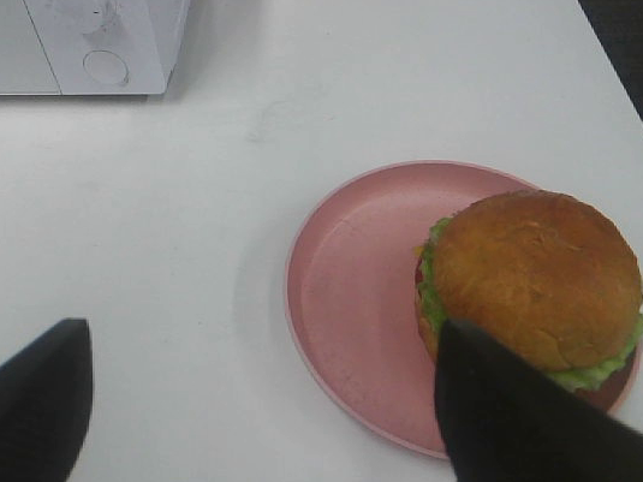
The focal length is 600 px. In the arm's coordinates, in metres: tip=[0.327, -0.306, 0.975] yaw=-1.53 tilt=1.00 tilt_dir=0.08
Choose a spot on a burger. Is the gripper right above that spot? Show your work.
Burger: pixel (536, 280)
Spot straight below the gripper: below the picture
Error right in the picture ≈ 0.127 m
Error up in the picture ≈ 0.096 m
Picture right, in the arm's axes = (cos(yaw), sin(yaw)) = (cos(-1.53), sin(-1.53)) = (0.041, -0.999)
Picture up, in the arm's axes = (-sin(yaw), cos(yaw)) = (0.999, 0.041)
Move = error right * picture right + error up * picture up = 0.127 * (0.041, -0.999) + 0.096 * (0.999, 0.041) = (0.101, -0.123) m
Goal = tip + move = (0.327, -0.306) + (0.101, -0.123) = (0.428, -0.429) m
Distance to move = sqrt(0.101^2 + (-0.123)^2) = 0.159 m
Lined up (within 0.02 m)? 0.159 >= 0.02, so no
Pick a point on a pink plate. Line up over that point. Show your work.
Pink plate: pixel (356, 298)
Spot straight below the gripper: below the picture
Error right in the picture ≈ 0.053 m
Error up in the picture ≈ 0.137 m
Picture right, in the arm's axes = (cos(yaw), sin(yaw)) = (cos(-1.53), sin(-1.53)) = (0.041, -0.999)
Picture up, in the arm's axes = (-sin(yaw), cos(yaw)) = (0.999, 0.041)
Move = error right * picture right + error up * picture up = 0.053 * (0.041, -0.999) + 0.137 * (0.999, 0.041) = (0.139, -0.047) m
Goal = tip + move = (0.327, -0.306) + (0.139, -0.047) = (0.466, -0.353) m
Distance to move = sqrt(0.139^2 + (-0.047)^2) = 0.147 m
Lined up before the move (within 0.02 m)? 0.147 >= 0.02, so no
